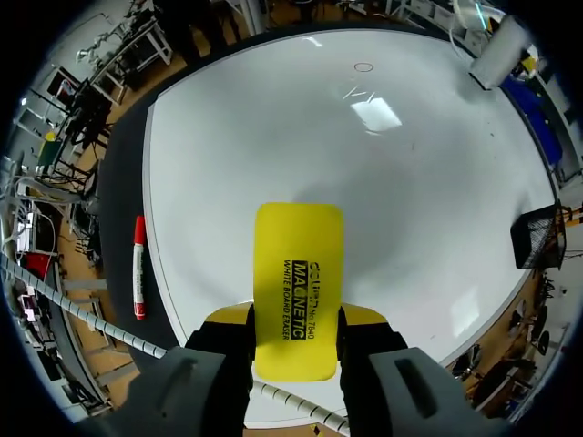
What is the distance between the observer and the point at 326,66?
0.702ft

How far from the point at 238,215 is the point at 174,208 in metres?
0.089

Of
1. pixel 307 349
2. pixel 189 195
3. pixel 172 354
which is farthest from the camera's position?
pixel 189 195

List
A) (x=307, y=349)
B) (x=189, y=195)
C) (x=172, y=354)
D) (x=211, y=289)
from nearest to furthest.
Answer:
(x=172, y=354)
(x=307, y=349)
(x=211, y=289)
(x=189, y=195)

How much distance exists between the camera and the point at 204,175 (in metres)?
0.199

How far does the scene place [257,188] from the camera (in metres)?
0.189

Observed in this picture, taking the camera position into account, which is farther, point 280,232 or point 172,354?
point 280,232

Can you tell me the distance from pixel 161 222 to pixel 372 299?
0.252 metres

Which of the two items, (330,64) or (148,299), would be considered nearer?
(148,299)

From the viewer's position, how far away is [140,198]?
0.688 feet

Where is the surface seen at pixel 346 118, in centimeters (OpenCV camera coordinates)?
(5.8, -12.1, 19.4)

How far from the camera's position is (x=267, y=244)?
96mm

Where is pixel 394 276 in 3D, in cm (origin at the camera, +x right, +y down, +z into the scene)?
(9.5, 5.1, 16.2)

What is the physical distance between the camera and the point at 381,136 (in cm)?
18.7

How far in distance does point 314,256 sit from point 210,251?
0.131 m

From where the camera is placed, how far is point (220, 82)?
22.9 cm

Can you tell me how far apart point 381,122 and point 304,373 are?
0.249 meters

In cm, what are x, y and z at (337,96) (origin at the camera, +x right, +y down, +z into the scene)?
(5.2, -16.1, 20.1)

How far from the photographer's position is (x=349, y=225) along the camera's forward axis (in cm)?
17.5

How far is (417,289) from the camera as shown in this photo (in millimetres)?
157

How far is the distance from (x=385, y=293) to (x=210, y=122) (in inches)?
11.37

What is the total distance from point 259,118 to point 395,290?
0.796 feet

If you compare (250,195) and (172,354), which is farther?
(250,195)
